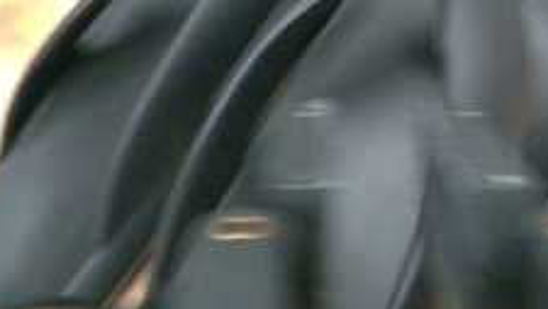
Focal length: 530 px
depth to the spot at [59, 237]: 0.22 metres
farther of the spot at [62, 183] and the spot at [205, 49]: the spot at [62, 183]
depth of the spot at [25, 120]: 0.24 metres
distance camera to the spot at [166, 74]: 0.18 metres
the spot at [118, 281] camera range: 0.21 metres
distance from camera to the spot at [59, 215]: 0.22 metres
